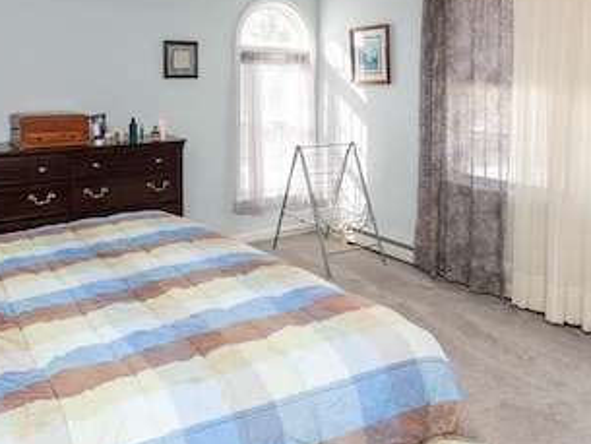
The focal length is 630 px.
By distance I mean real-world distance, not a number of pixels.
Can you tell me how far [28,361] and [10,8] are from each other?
10.9ft

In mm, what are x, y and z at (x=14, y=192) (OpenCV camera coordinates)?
(-1764, -193, 4024)

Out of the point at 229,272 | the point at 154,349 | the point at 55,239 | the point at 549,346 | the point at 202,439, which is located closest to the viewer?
the point at 202,439

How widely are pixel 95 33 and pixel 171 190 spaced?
1.29 m

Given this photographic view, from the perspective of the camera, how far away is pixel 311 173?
572 cm

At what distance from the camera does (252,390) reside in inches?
63.0

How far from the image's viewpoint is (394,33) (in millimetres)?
4908

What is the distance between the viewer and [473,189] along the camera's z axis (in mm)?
4348

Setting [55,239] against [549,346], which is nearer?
[55,239]

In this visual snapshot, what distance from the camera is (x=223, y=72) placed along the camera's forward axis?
5265mm

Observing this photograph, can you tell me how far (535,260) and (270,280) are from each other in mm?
2307

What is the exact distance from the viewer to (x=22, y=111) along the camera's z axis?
441 centimetres

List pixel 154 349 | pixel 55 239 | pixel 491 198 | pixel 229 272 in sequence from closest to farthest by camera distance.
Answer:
pixel 154 349 < pixel 229 272 < pixel 55 239 < pixel 491 198

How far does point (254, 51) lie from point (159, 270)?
11.0 ft

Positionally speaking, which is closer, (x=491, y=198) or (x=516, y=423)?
(x=516, y=423)

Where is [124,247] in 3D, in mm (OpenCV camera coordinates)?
(-742, 103, 2799)

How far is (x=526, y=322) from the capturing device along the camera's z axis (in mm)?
3866

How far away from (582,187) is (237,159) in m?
2.85

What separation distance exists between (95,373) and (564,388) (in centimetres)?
232

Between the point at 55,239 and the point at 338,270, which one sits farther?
the point at 338,270

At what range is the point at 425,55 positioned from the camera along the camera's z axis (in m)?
4.49

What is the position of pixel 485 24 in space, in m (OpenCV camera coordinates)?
(1.27, -1.32, 4.07)

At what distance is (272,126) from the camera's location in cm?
561
